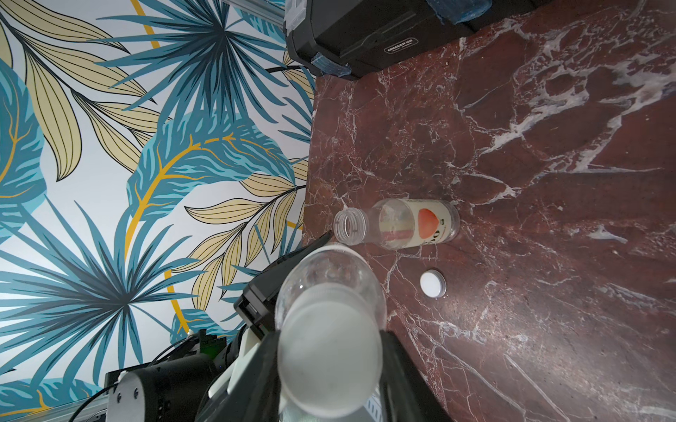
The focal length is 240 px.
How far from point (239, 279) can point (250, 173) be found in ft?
1.064

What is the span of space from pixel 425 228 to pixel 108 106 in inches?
27.53

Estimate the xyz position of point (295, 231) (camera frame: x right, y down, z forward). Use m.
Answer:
(-0.132, 0.079, 0.856)

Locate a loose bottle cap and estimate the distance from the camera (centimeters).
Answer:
(432,283), 38.4 centimeters

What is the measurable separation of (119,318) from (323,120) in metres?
0.732

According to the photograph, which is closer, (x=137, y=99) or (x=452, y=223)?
(x=452, y=223)

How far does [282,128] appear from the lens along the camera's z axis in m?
0.762

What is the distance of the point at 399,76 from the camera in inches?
18.08

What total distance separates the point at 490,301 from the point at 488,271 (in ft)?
0.125

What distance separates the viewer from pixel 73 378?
586 millimetres

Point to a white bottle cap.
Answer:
(329, 350)

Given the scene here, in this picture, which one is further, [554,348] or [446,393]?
[446,393]

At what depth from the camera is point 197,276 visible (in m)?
0.699

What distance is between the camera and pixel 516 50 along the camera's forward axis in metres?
0.302

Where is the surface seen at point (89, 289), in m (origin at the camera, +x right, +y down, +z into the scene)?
(-0.583, 0.185, 0.571)

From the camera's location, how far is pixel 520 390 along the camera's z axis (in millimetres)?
294

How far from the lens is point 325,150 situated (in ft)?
2.234

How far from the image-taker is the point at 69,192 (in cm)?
51.9

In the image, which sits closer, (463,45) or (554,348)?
(554,348)
